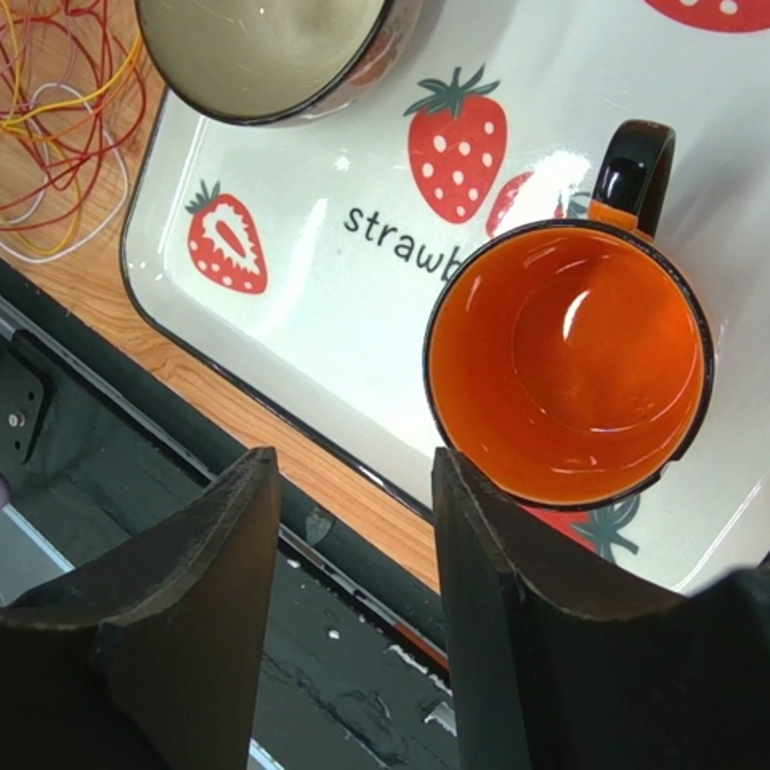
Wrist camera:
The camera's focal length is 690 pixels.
[request] From the camera's point of view, which way should the gripper move to reach the mug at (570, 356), left or right?
(a) left (b) right
[reply] b
[request] Which way, left or right, is the wrong direction to pan the camera to centre the mug?
(a) left (b) right
[reply] a
